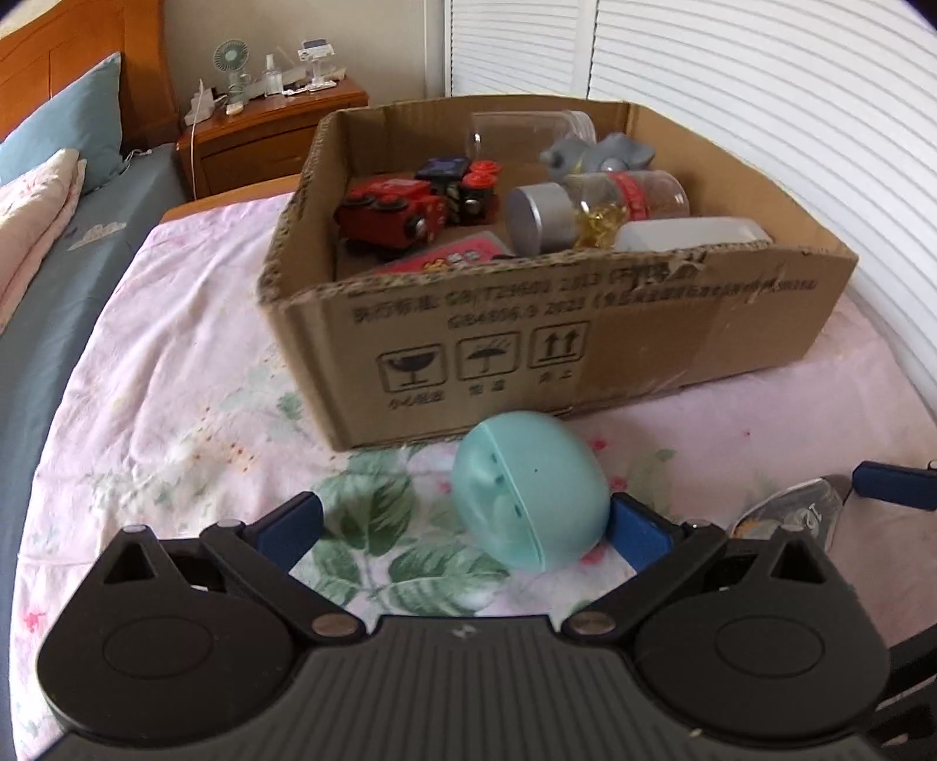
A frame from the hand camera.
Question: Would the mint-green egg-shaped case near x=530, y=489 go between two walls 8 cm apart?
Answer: yes

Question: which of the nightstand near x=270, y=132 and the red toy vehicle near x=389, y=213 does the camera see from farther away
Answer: nightstand

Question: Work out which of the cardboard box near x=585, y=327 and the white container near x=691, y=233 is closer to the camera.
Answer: cardboard box

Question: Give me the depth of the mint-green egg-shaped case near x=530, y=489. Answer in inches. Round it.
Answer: 5

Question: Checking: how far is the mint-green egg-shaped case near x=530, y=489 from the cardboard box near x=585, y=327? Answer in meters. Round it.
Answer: 0.05

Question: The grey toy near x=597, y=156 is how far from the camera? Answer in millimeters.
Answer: 229

